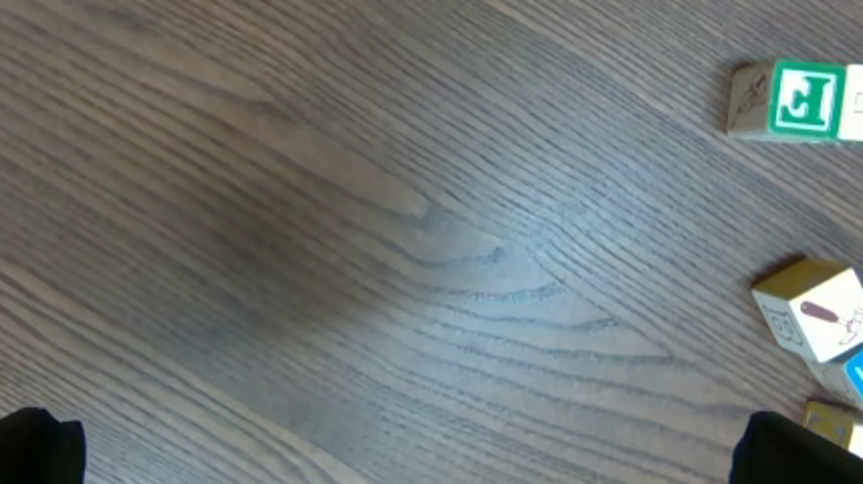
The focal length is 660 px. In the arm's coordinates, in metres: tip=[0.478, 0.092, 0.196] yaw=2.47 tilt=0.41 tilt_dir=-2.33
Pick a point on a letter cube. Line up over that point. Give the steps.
Letter cube: at (799, 101)
Where the gripper would land: (364, 273)
Offset right in the picture ≈ 0.175 m
Offset up in the picture ≈ 0.075 m
Picture right, in the arm's axes = (cos(yaw), sin(yaw)) = (cos(2.47), sin(2.47)) = (-0.783, 0.622)
Picture up, in the arm's axes = (-sin(yaw), cos(yaw)) = (-0.622, -0.783)
Move = offset right × picture right + offset up × picture up = 0.175 × (-0.783, 0.622) + 0.075 × (-0.622, -0.783) = (-0.184, 0.050) m
Target = tip + move = (0.478, 0.092) + (-0.184, 0.050) = (0.294, 0.142) m
Distance to move = √((-0.184)² + 0.050²) = 0.191 m
Lined up before moving (within 0.02 m)? 0.191 ≥ 0.02, so no
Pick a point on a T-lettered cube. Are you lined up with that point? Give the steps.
T-lettered cube: at (813, 299)
Where the gripper would land: (364, 273)
Offset right in the picture ≈ 0.186 m
Offset up in the picture ≈ -0.006 m
Picture right, in the arm's axes = (cos(yaw), sin(yaw)) = (cos(2.47), sin(2.47)) = (-0.783, 0.622)
Picture up, in the arm's axes = (-sin(yaw), cos(yaw)) = (-0.622, -0.783)
Move = offset right × picture right + offset up × picture up = 0.186 × (-0.783, 0.622) + (-0.006) × (-0.622, -0.783) = (-0.142, 0.120) m
Target = tip + move = (0.478, 0.092) + (-0.142, 0.120) = (0.336, 0.212) m
Distance to move = √((-0.142)² + 0.120²) = 0.186 m
Lined up (within 0.02 m)? 0.186 ≥ 0.02, so no
